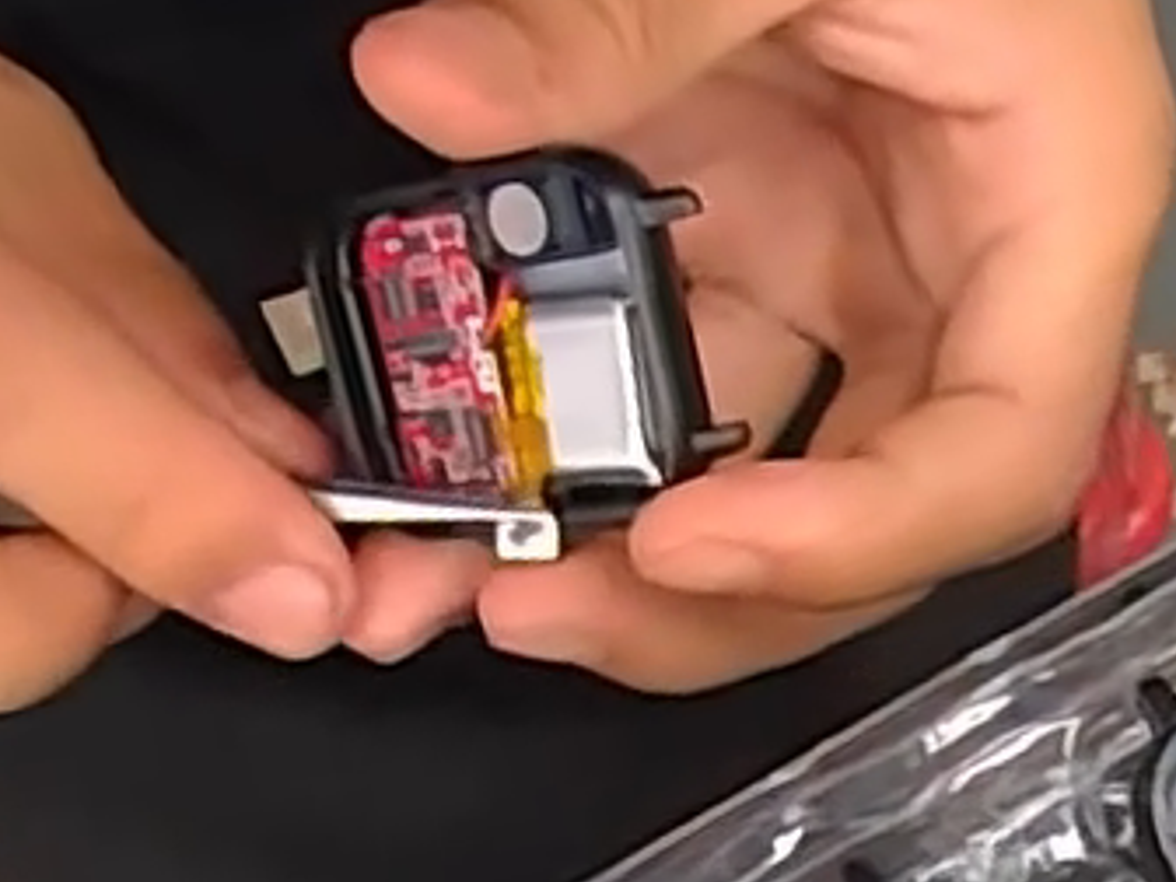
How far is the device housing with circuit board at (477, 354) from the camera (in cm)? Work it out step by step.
Edge pixels: (266, 302), (696, 213)
Physical span ≈ 4.5 cm
Apparent span = √((696 − 266)² + (302 − 213)²) = 439 px
Focal length ≈ 1980 px
Depth = focal length × physical span ÷ apparent span = 1980 × 4.5 ÷ 439 = 20.3 cm
